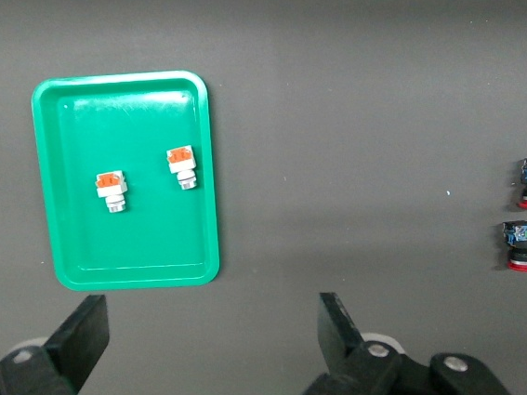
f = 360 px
The width of the shallow green plastic tray is twenty-six centimetres.
